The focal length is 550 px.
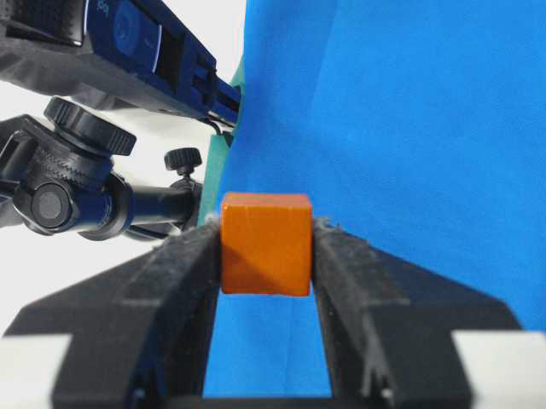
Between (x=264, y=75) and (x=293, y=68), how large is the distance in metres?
0.021

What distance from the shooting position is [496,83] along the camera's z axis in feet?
1.150

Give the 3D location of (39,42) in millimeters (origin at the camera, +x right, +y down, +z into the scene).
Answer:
(-64, -48, 155)

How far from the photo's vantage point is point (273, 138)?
37.5 cm

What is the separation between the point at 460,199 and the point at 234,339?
0.178 metres

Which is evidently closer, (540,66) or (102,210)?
(102,210)

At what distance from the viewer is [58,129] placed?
252 millimetres

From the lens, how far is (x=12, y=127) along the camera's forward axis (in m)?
0.259

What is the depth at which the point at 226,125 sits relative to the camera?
0.353 metres

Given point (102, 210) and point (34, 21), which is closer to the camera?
point (34, 21)

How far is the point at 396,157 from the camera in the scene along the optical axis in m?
0.366

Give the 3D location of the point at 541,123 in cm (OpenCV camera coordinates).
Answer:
(16.9, -5.6, 34.4)

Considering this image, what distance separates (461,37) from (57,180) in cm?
26.2

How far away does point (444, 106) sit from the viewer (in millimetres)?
358

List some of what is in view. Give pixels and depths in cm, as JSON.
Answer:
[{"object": "blue cloth", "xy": [409, 129], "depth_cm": 36.3}, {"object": "block", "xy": [265, 242], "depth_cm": 14.2}]

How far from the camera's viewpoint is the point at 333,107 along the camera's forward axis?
37.3cm

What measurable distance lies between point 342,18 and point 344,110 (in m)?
0.062

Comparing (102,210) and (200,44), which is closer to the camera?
(200,44)
